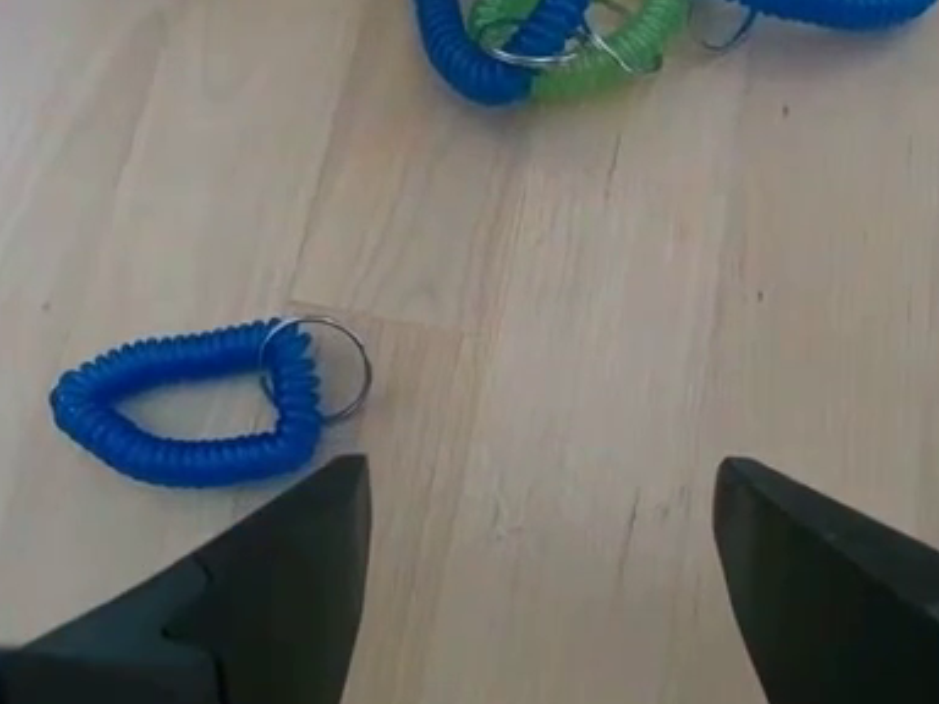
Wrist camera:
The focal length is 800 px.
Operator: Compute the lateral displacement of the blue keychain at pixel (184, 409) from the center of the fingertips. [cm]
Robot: Left: 7.1 cm.
